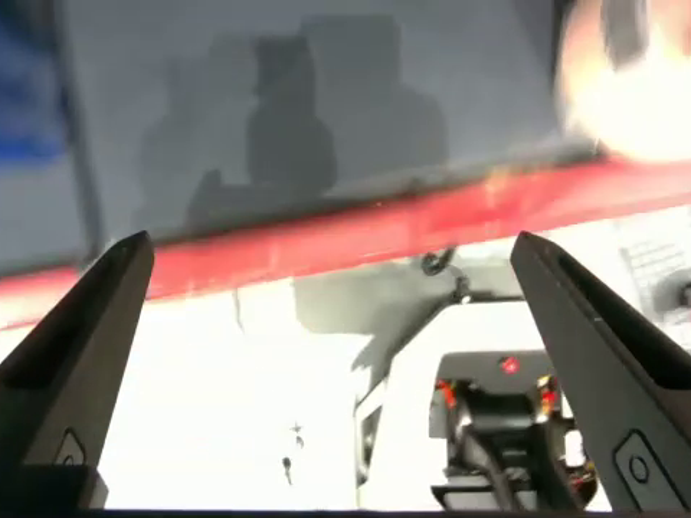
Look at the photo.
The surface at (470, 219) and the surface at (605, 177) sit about 6.3 cm from each other.
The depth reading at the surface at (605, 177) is 23.4 cm.
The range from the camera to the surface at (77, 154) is 21.9 cm.
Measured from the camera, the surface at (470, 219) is 24.8 cm away.
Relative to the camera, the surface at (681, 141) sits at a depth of 21.2 cm.
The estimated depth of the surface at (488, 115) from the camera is 22.2 cm.
